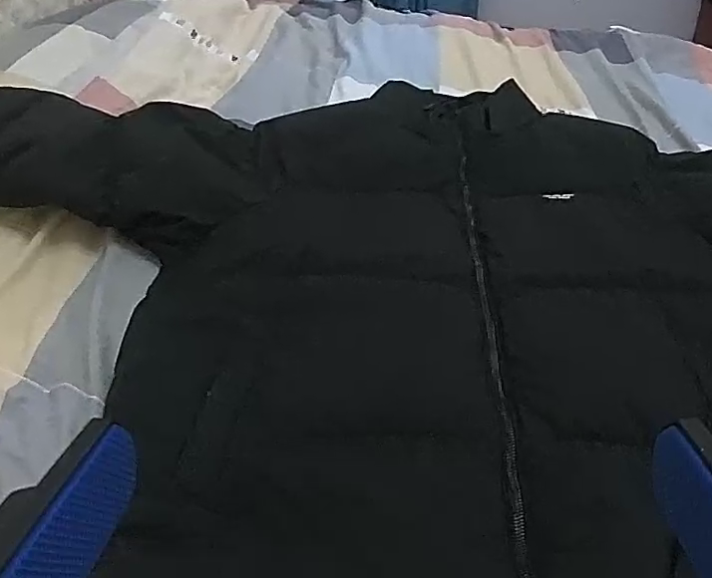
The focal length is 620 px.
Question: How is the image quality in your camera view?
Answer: The image is somewhat soft and grainy, with little detail visible in the darkest areas.

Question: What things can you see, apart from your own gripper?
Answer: A black puffer jacket and a multicoloured patterned sheet

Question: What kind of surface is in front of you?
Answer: A patchwork-patterned fabric, like a bedsheet

Question: What's the z-distance of the black puffer jacket near 459,387 from the camera? Tell me briefly.
Answer: Estimated at 16.6 in.

